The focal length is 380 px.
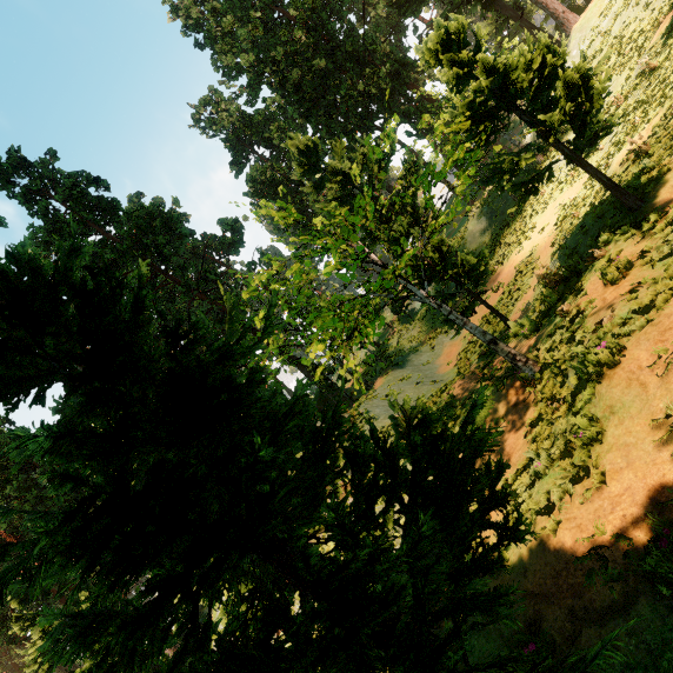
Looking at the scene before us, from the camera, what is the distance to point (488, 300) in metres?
22.0

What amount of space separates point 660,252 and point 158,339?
3133 centimetres

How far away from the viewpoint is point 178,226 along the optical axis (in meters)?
26.4

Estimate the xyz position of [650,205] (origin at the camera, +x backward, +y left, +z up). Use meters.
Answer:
(-8.23, -7.07, 2.95)

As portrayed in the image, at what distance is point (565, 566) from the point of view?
181 inches

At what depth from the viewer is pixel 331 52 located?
3533cm

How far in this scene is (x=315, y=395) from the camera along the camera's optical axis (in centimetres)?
3452

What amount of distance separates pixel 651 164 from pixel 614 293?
15.0ft

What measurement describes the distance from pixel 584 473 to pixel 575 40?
36.5 meters

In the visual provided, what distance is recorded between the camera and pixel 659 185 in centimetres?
831

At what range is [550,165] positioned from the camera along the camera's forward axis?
9.03 m

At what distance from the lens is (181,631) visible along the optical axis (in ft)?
5.05

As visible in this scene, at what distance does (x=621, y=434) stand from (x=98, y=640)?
19.6 ft

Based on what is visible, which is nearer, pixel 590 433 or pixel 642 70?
pixel 590 433

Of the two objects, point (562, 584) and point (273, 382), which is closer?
point (273, 382)

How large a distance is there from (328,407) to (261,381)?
1.18 m

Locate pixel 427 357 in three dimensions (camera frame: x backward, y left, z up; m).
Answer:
(-23.11, -5.67, -1.28)

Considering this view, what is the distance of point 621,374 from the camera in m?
5.46

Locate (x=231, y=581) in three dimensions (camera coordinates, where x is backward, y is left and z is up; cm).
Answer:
(-206, 57, -133)

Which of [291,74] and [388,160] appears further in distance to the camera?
[291,74]

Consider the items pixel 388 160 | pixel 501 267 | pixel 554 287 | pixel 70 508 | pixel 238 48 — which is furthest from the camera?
pixel 238 48

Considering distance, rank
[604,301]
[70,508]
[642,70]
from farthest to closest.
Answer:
[642,70]
[604,301]
[70,508]

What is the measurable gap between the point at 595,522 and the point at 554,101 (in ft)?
29.5
